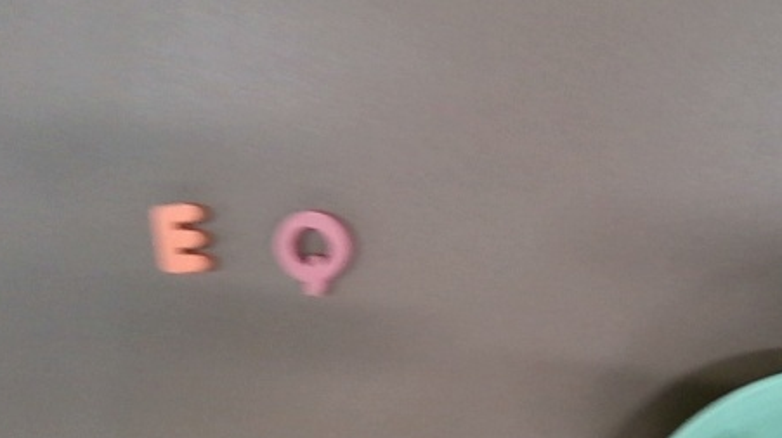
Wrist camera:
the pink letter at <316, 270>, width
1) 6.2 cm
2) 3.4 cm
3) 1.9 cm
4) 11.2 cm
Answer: 2) 3.4 cm
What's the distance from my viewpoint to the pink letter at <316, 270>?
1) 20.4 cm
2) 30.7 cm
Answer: 2) 30.7 cm
